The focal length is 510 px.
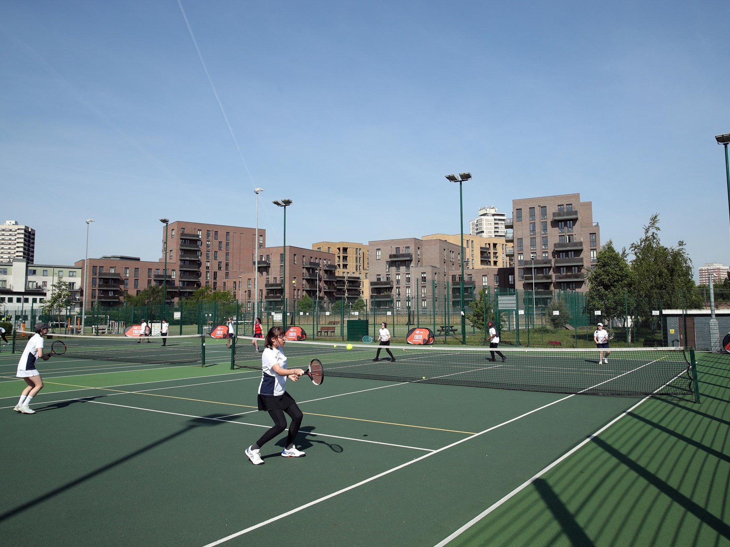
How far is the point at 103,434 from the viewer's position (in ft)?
29.0

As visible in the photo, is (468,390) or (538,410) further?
(468,390)

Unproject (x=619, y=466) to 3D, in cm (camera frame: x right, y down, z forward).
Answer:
(345, 261, 687)

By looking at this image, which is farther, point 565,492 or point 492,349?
point 492,349

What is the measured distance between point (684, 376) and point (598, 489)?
12.0 meters

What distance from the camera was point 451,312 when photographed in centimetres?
3922

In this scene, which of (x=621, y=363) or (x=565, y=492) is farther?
(x=621, y=363)

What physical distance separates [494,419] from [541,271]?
2757 inches

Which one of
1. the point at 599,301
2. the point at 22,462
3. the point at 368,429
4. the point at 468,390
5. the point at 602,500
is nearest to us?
the point at 602,500

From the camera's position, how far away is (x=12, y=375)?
17617 millimetres

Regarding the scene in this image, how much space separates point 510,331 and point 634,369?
18103mm

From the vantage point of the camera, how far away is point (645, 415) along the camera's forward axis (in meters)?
10.1

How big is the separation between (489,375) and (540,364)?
185 inches

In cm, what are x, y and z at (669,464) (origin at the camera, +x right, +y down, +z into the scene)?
(417, 262, 693)

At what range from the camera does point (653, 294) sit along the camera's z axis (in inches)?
1229

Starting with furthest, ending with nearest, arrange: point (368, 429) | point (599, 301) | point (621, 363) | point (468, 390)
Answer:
point (599, 301), point (621, 363), point (468, 390), point (368, 429)

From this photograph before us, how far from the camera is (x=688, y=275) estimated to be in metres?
35.5

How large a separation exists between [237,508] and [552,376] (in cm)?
1379

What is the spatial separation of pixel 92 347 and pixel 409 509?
3250 cm

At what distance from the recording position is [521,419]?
32.5ft

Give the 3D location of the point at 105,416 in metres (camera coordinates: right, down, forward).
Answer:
(-5.19, 2.87, 10.42)

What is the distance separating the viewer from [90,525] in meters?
5.14

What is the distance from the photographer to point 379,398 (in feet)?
41.6
